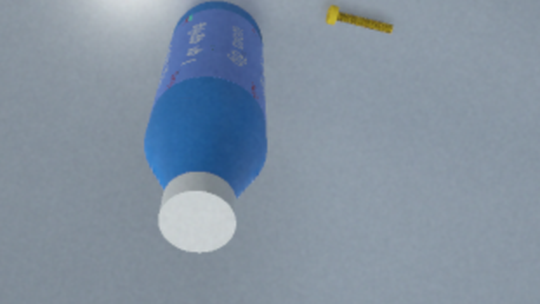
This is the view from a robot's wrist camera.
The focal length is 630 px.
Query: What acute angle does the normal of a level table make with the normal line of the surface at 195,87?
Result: 89 deg
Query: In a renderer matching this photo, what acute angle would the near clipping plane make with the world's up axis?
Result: 58 deg
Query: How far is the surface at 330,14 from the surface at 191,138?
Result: 15.2 centimeters
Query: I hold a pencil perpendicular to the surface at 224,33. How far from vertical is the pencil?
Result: 90 deg
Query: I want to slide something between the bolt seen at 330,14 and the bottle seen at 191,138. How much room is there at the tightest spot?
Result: 3.9 centimeters
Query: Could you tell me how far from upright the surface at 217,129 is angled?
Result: 23 deg
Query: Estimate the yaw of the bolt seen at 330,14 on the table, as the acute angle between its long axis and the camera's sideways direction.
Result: 16 deg
